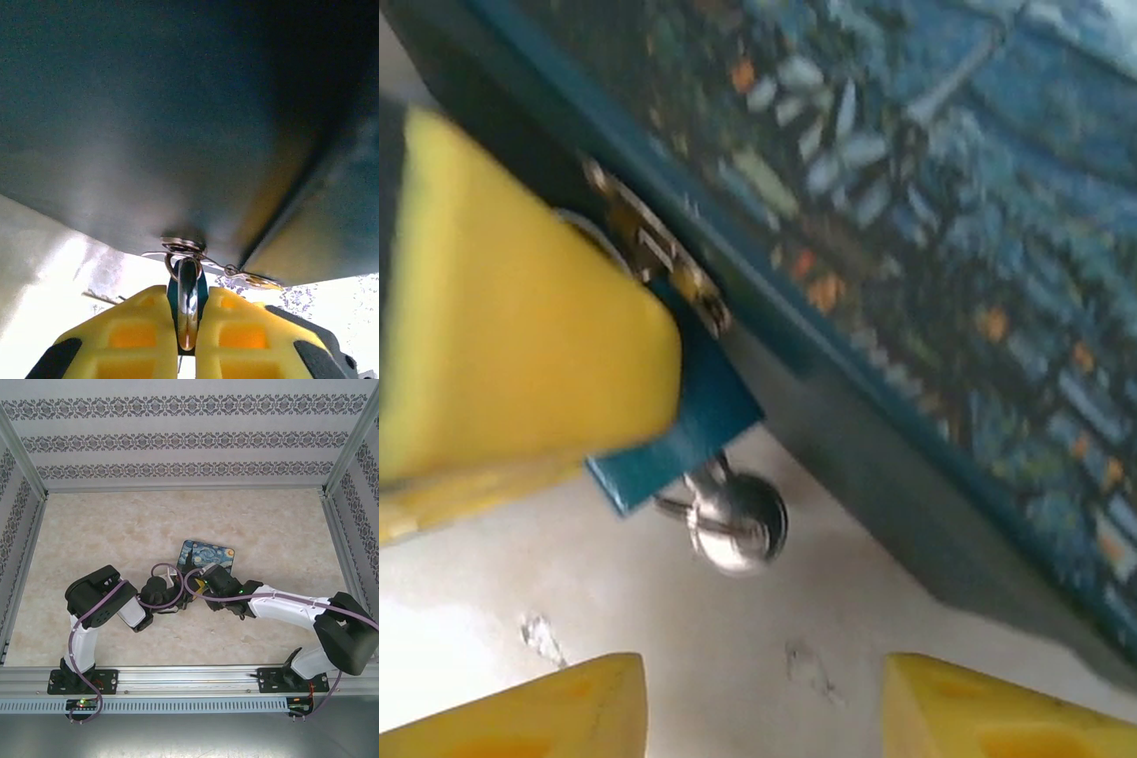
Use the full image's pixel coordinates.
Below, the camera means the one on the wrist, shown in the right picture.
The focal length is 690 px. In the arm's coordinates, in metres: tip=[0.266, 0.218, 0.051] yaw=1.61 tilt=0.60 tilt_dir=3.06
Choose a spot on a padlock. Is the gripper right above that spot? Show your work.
Padlock: at (675, 440)
Where the gripper would land: (746, 636)
Error right in the image ≈ -0.012 m
Error up in the image ≈ 0.032 m
Image right, in the arm's axes = (cos(yaw), sin(yaw)) = (cos(1.61), sin(1.61)) = (-0.039, 0.999)
Image up, in the arm's axes = (-sin(yaw), cos(yaw)) = (-0.999, -0.039)
Move = error right * image right + error up * image up = -0.012 * (-0.039, 0.999) + 0.032 * (-0.999, -0.039) = (-0.032, -0.013) m
New position = tip + move = (0.266, 0.218) + (-0.032, -0.013) = (0.234, 0.205) m
Length of the move = sqrt((-0.032)^2 + (-0.013)^2) = 0.035 m
Lined up (within 0.02 m)? 0.035 >= 0.02, so no
